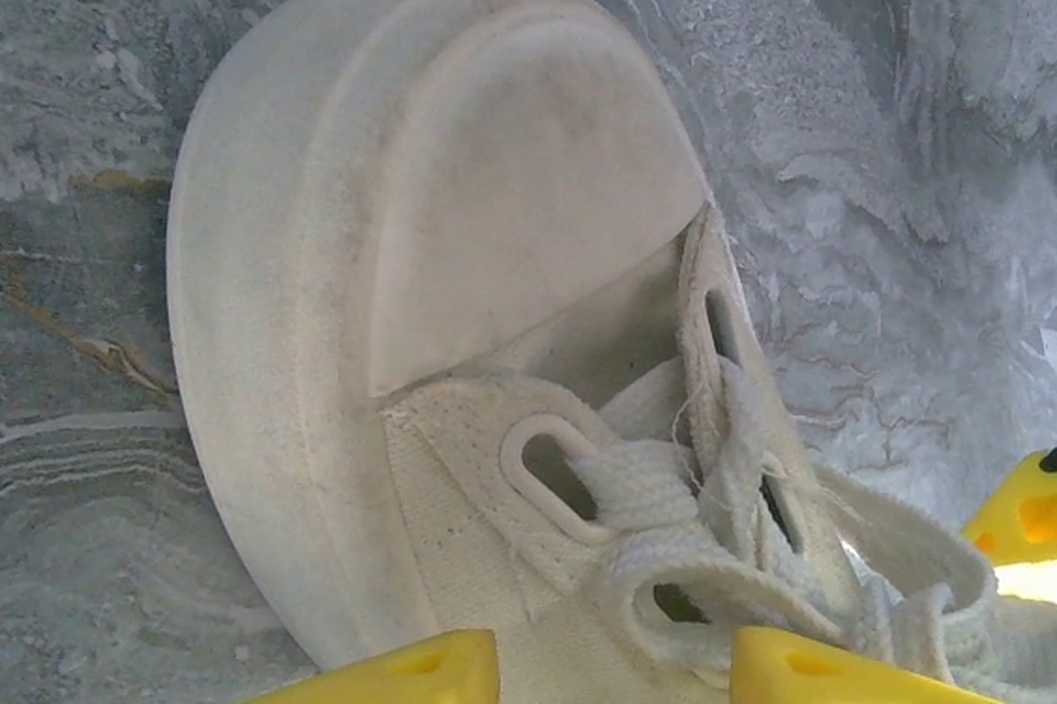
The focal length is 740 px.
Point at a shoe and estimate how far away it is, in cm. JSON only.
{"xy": [478, 392], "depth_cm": 10.0}
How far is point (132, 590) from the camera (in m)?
0.115
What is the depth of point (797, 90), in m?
0.224
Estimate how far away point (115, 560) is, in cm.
11.3
